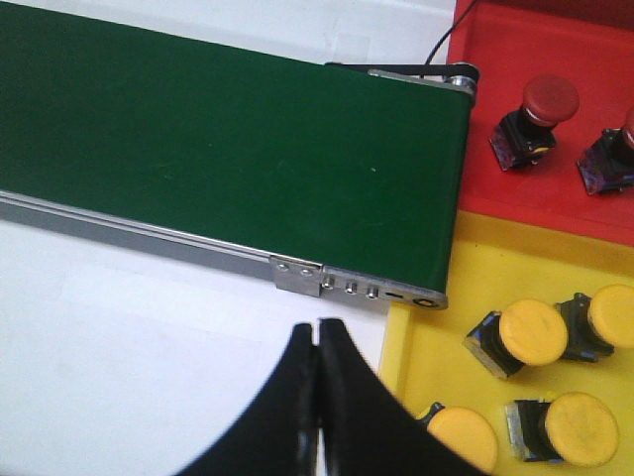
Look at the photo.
Input: how much further is point (308,125) than point (328,387) from the cam
A rough figure will do. Spell it out.
Output: twenty-five centimetres
Input: how much further is point (614,51) than point (99,359) from the cam
A rough figure will do. Spell it out.
Output: ten centimetres
Input: Find the depth of point (127,312). A rough figure will do. Spell it out.
Output: thirty-six centimetres
